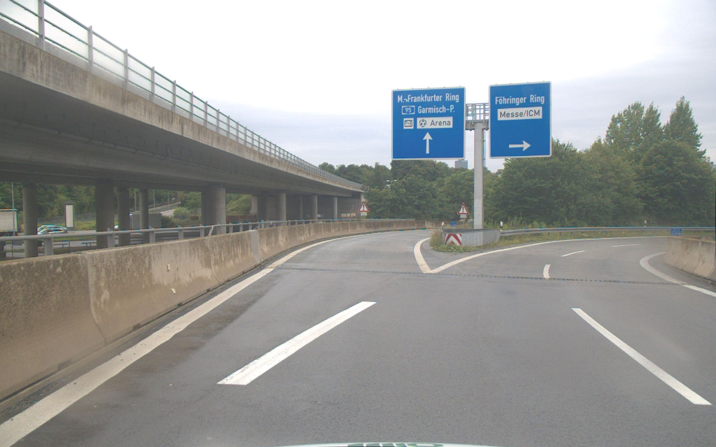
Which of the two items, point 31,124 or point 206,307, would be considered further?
point 31,124

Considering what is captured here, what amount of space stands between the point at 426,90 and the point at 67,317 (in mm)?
34144

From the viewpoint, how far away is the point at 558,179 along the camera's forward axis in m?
50.3

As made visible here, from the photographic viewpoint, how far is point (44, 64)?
11.9 metres

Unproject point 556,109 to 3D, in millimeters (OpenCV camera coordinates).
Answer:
(11620, -6369, 36328)

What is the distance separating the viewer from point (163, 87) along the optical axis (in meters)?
19.8

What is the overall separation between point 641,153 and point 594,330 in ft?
221

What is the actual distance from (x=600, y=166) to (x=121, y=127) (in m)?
45.0

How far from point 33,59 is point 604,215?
51294mm

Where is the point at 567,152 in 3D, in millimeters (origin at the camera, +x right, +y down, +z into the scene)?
(17278, -5449, 51075)

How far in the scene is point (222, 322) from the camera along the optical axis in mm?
8754

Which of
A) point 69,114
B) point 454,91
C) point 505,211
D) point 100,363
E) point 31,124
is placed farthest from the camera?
point 505,211

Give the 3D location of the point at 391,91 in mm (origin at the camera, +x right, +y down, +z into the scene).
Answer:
(1794, -7922, 38833)

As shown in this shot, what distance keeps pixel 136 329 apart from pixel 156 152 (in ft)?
74.2

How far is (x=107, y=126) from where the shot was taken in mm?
19423

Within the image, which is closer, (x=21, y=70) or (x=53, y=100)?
(x=21, y=70)

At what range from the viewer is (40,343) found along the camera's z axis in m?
5.57

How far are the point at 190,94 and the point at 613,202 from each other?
43.6 metres

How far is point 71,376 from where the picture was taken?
5.74 meters

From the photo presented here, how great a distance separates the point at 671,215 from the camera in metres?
59.9

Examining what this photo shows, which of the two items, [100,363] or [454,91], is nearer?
[100,363]

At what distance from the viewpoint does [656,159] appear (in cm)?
6014

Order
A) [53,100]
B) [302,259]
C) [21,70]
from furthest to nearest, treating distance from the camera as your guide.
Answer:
[302,259] > [53,100] > [21,70]
